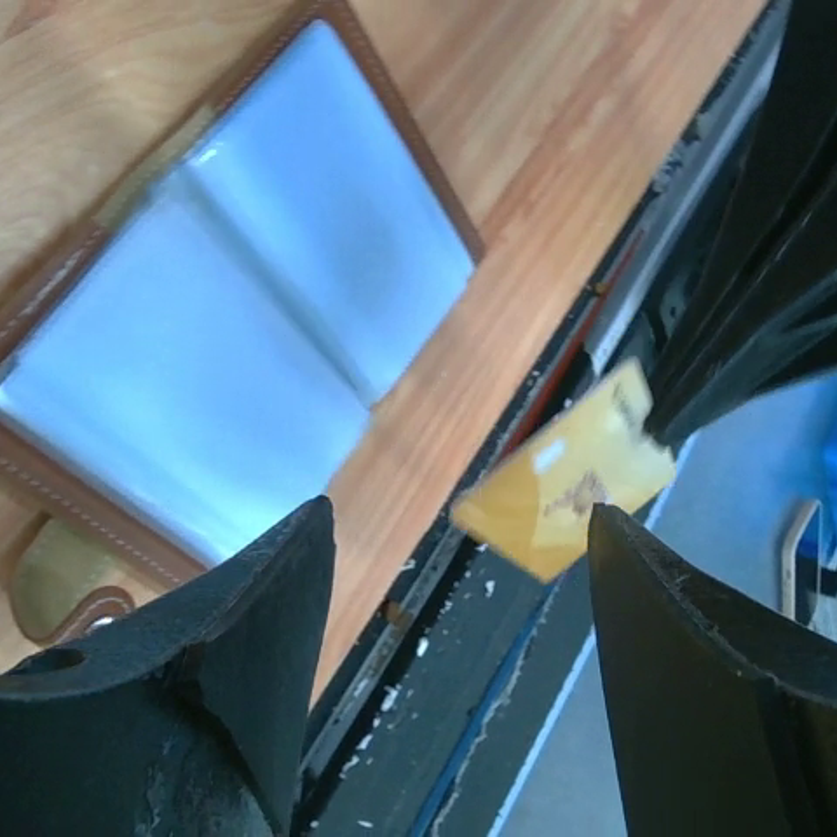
What's the depth of the card holder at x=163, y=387 in this frame? Round it. Write numbers in words.
nineteen centimetres
Determine how far the end effector tips are from the yellow card. Round it. Write numbers in words.
four centimetres
Is the card holder left or right of the robot hand?
left
